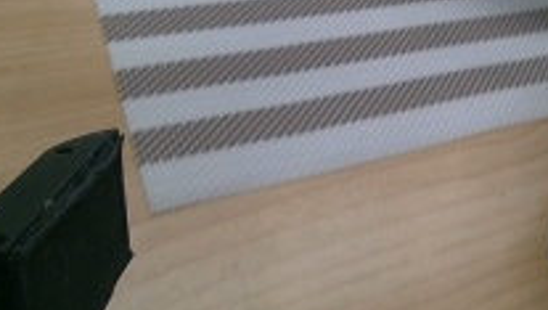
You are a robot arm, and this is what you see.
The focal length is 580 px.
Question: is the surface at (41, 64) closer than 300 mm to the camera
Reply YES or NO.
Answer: YES

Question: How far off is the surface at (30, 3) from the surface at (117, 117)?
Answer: 51 mm

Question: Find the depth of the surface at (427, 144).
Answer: 182 mm

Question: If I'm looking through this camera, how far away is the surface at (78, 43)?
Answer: 176 mm

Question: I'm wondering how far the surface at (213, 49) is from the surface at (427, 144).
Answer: 75 mm

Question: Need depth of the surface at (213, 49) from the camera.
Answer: 184 mm

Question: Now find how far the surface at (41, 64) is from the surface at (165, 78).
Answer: 36 mm

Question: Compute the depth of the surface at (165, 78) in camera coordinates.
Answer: 175 mm

